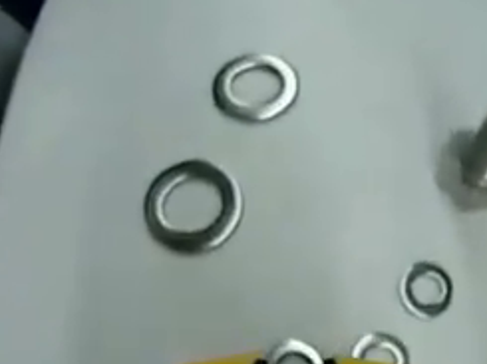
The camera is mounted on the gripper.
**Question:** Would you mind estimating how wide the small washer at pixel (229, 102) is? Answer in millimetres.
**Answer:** 35 mm

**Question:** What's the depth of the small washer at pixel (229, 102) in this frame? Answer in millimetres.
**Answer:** 171 mm

